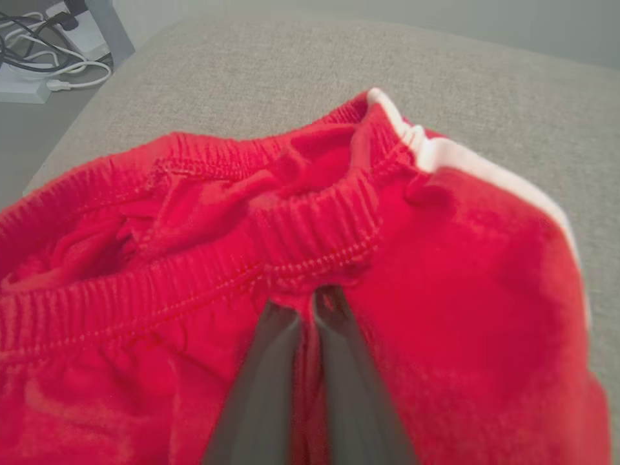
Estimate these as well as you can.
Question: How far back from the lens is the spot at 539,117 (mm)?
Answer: The spot at 539,117 lies at roughly 178 mm from the camera.

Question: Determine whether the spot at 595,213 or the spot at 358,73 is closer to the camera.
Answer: Comparing how far the spot at 595,213 and the spot at 358,73 are from the camera, the nearer is the spot at 595,213.

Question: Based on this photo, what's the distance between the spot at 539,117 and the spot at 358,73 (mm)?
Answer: Measured in 3D, the distance from the spot at 539,117 to the spot at 358,73 is 108 mm.

